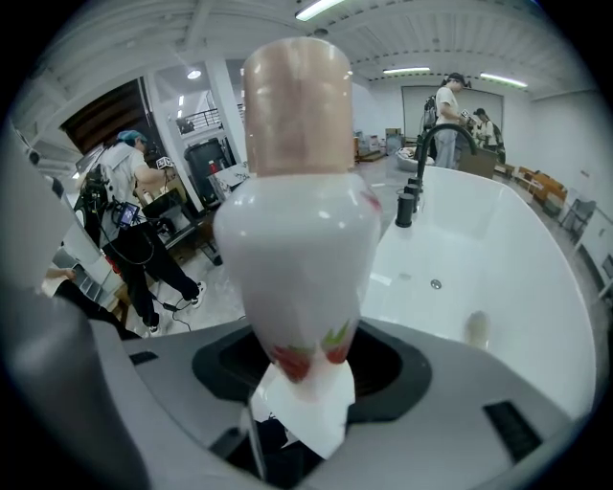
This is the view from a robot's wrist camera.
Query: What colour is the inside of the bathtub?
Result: The inside of the bathtub is white.
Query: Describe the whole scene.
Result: A bottle is held upright close to the camera, with a bathtub to its right. Behind it is a bright indoor room where several people are standing and working, some wearing caps and backpacks. Boxes, furniture and other equipment are spread around the room under ceiling lights.
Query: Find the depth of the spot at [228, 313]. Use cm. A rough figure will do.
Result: 92 cm
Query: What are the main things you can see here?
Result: I can see a bottle, a bathtub, a tap, several people, backpacks, boxes and ceiling lights.
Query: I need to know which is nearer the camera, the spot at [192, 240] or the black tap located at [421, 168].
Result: The black tap located at [421, 168]
